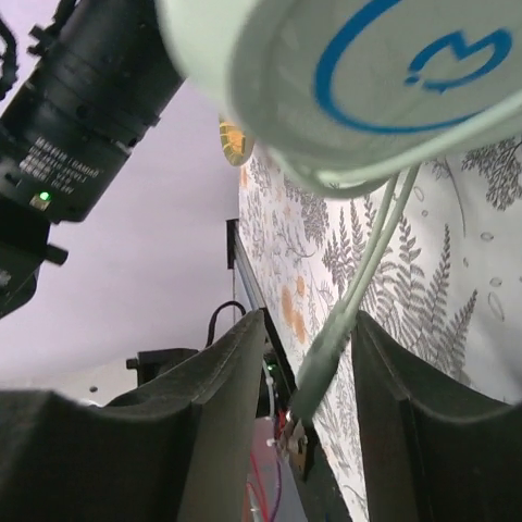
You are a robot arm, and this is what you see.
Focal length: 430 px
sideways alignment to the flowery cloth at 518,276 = right: 6.6 cm
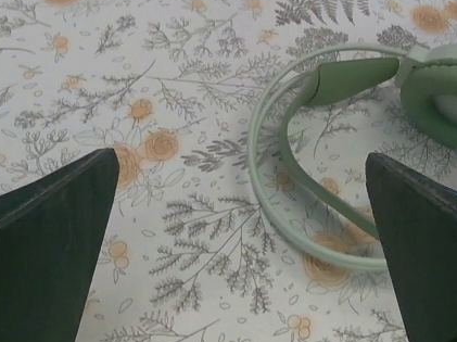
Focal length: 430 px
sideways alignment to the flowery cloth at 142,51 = left: 9.6 cm
